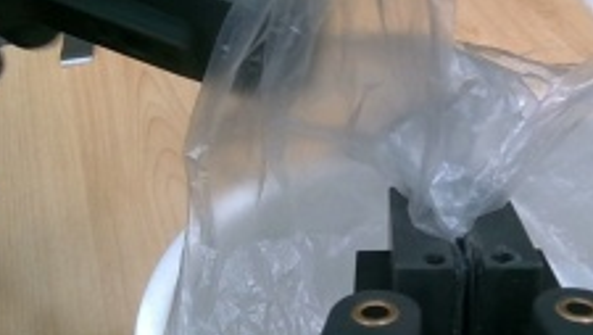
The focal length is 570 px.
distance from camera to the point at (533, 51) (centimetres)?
Somewhere near 37.4 centimetres.
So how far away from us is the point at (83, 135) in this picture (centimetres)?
About 37.4 centimetres from the camera.
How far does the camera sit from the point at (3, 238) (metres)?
The depth is 0.331 metres.
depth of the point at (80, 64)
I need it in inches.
Around 16.5 inches.
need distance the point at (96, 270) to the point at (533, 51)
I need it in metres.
They're about 0.300 metres apart.
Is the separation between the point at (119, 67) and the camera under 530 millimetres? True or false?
True
